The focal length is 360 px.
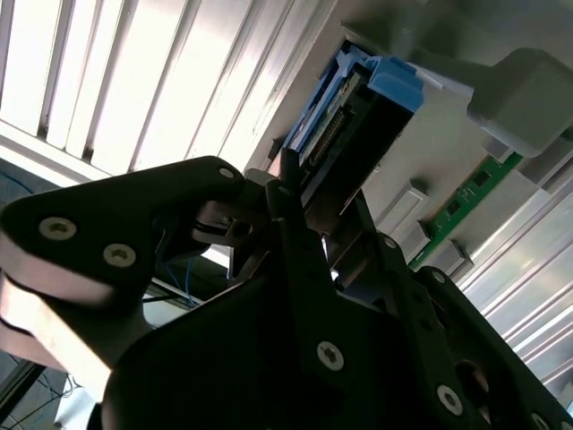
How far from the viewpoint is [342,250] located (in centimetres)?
13.3

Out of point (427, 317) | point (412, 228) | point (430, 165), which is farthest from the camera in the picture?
point (412, 228)

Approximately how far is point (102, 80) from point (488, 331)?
0.976 ft

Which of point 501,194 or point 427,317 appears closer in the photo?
point 427,317

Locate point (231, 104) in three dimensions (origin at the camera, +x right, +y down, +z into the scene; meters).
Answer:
(-0.042, -0.084, 0.274)

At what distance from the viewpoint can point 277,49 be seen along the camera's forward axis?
252mm

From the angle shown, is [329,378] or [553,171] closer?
[329,378]

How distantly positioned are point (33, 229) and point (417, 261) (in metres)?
0.271

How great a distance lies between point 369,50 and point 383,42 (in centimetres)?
1.6

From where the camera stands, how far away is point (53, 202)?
0.242 ft

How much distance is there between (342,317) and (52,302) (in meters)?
0.058

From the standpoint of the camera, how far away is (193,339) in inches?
2.54

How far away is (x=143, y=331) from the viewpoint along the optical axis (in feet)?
0.226

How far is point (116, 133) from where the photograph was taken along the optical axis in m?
0.293

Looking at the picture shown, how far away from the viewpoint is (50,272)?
64 mm

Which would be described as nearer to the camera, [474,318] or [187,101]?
[474,318]

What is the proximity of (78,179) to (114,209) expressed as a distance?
0.283 m

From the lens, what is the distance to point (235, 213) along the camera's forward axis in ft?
0.365

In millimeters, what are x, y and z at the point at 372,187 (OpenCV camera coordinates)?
(70, -20, 286)

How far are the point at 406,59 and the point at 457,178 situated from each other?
101 mm

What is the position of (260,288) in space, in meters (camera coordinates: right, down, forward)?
(-0.006, 0.018, 0.083)

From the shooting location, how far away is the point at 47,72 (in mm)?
273

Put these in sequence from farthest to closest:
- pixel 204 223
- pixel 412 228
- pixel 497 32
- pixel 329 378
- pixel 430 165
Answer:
pixel 412 228, pixel 430 165, pixel 497 32, pixel 204 223, pixel 329 378
